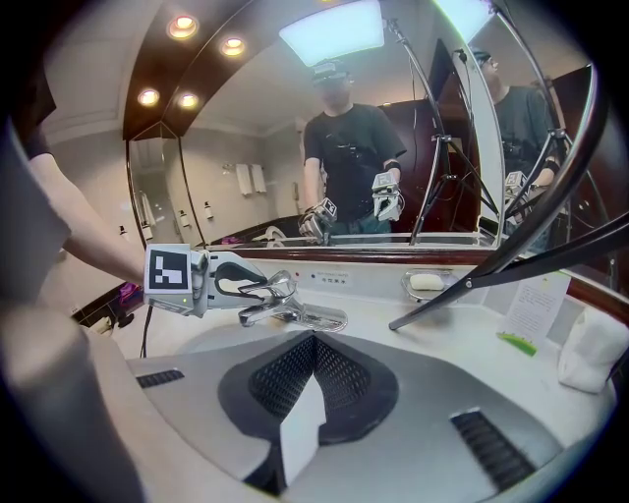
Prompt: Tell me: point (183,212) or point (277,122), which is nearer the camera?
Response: point (183,212)

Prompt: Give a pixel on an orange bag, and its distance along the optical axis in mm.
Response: This image doesn't seem to have an orange bag in it.

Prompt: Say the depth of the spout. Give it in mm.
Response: 324 mm

